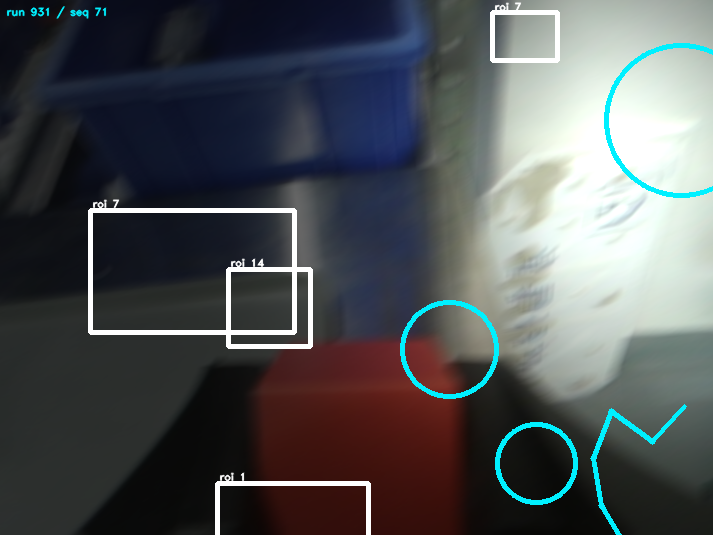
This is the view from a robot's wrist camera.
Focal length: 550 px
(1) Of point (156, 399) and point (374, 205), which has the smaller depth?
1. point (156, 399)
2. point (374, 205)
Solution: 1
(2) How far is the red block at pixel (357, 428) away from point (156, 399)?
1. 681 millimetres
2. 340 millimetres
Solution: 2
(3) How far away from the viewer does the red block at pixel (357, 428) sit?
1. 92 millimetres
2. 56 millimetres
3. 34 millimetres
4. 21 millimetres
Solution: 1
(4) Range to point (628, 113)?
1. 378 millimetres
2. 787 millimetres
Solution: 2
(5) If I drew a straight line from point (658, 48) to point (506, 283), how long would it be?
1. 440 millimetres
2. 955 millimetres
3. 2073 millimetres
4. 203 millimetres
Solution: 1
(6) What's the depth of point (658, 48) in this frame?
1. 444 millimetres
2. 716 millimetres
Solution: 2
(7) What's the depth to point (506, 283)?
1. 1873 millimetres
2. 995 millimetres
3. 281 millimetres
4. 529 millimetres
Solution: 2
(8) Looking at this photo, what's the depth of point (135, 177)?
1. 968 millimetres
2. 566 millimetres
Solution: 2
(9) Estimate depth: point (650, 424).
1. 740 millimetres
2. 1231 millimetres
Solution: 2
